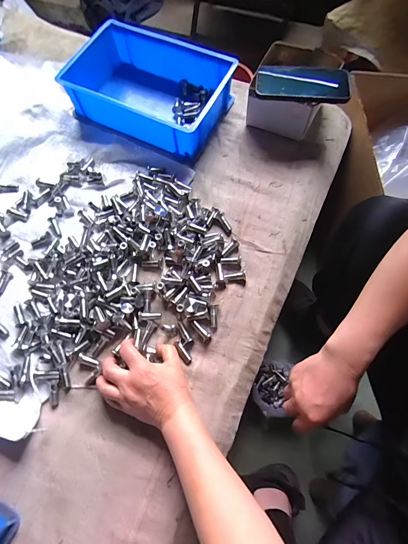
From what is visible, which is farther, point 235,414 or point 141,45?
point 141,45

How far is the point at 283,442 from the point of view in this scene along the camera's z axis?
2.180 ft

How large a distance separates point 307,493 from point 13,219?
0.79 meters

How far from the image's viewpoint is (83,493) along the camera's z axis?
39.0cm

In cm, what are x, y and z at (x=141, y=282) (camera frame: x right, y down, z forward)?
(-10.4, 1.7, 49.8)

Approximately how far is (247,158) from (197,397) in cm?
44.3

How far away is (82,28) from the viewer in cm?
129.2

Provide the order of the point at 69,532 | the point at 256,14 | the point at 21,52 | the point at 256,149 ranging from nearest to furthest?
the point at 69,532 → the point at 256,149 → the point at 21,52 → the point at 256,14

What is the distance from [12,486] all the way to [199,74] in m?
0.78

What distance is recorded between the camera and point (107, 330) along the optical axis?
0.46 meters

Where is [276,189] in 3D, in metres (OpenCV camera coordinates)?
(0.133, -0.153, 0.553)

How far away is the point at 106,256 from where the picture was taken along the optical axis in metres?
0.48

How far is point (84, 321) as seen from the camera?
450mm

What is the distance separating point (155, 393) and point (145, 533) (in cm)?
17.0

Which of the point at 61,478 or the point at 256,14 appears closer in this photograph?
the point at 61,478

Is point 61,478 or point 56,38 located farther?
point 56,38

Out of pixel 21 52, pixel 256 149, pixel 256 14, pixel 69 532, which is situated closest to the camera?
pixel 69 532

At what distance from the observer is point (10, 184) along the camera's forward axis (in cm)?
58.3

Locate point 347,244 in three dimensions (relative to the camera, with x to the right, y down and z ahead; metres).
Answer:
(0.206, -0.039, 0.430)

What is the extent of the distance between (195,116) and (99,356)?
0.51 m

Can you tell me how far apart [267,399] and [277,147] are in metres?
0.52

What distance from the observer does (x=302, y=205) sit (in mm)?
547

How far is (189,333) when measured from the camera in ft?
1.53
